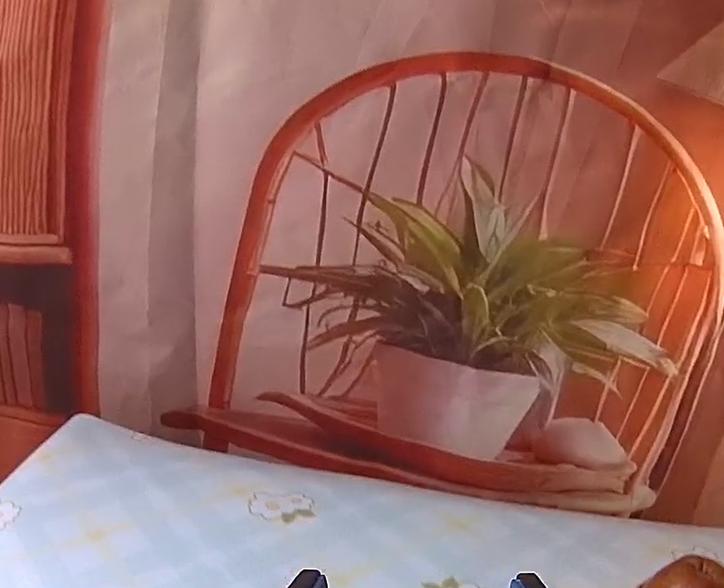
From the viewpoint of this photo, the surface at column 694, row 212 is 489 mm away.
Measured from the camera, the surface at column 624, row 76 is 463 mm away.
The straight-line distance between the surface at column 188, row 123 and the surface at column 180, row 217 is 78 mm.
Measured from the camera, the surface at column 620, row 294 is 513 mm away.
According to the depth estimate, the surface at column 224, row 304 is 556 mm from the camera.
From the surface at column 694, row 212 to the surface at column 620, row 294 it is 93 mm.
